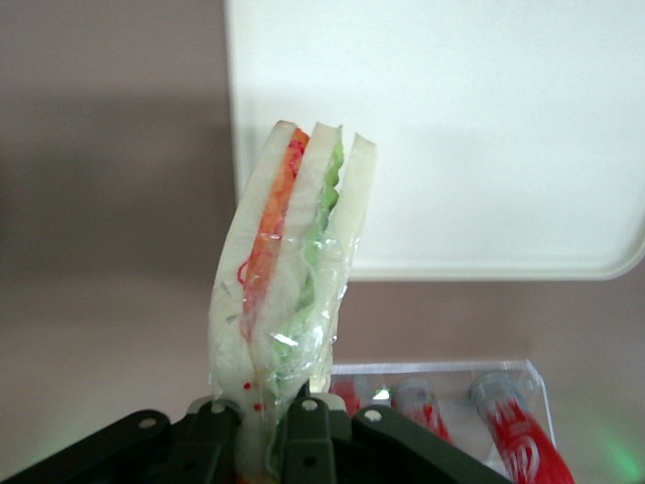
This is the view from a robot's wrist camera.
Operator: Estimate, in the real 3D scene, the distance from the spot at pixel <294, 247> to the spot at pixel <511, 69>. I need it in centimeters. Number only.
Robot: 25.2
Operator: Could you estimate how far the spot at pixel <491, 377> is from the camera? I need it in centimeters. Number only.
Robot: 43.9
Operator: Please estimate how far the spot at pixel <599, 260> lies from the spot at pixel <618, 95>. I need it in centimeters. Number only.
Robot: 15.7
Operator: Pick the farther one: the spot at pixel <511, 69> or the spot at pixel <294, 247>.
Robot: spot at pixel <511, 69>
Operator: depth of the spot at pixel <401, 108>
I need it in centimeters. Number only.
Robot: 30.3
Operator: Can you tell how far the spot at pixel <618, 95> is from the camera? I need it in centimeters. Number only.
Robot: 30.9
